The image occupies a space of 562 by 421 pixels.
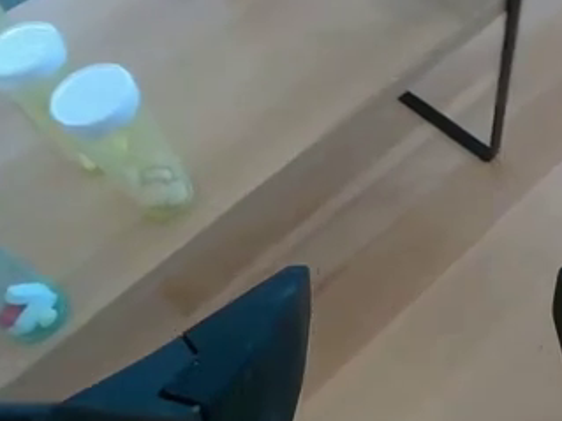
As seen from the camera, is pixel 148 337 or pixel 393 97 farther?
pixel 148 337

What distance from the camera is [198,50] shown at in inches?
11.43

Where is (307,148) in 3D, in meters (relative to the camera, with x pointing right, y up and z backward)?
(0.012, 0.026, -0.244)

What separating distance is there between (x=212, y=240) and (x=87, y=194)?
0.058 m

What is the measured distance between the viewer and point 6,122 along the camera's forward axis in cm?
29.1

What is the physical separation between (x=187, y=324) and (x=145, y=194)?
0.166 m

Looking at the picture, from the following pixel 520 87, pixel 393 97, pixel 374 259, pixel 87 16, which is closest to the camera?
pixel 393 97

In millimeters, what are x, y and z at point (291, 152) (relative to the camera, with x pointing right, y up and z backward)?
(5, 25, -244)

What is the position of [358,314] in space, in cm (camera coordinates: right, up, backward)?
(4.9, -6.5, -35.4)

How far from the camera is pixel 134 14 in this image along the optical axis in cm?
31.5

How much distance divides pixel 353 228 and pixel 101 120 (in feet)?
0.740

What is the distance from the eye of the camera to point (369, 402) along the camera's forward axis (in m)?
0.325

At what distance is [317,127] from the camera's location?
24.8cm

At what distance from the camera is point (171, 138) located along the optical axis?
0.861ft

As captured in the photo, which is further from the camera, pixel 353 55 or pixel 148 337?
pixel 148 337

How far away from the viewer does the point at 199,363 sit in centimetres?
7.4

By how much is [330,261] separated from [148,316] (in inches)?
4.79

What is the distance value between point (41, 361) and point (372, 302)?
19.5 cm

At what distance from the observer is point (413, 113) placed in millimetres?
426

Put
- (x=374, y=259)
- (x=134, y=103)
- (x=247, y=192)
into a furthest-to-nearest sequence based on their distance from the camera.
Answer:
(x=374, y=259), (x=247, y=192), (x=134, y=103)

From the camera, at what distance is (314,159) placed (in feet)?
0.817

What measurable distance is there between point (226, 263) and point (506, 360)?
191 mm
